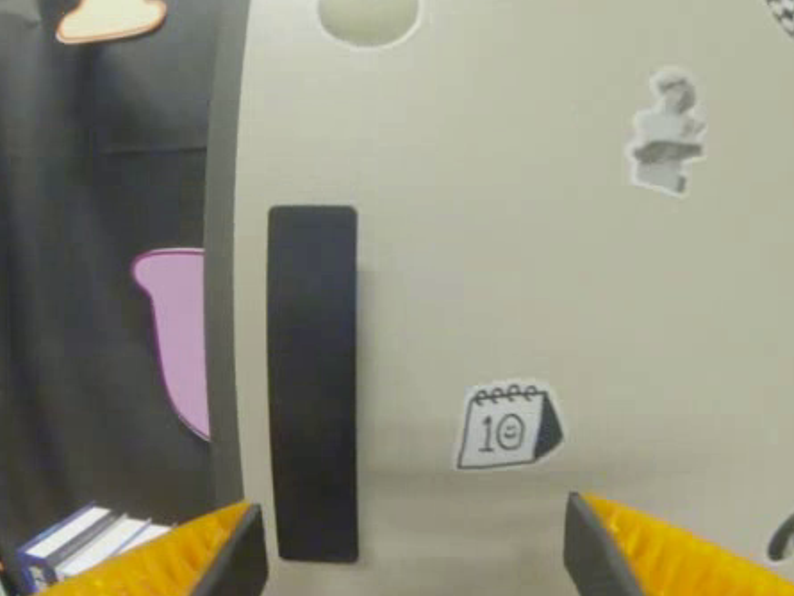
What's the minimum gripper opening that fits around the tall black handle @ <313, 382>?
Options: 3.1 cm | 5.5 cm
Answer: 3.1 cm
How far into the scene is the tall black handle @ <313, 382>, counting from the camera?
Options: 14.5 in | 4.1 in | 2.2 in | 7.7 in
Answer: 7.7 in
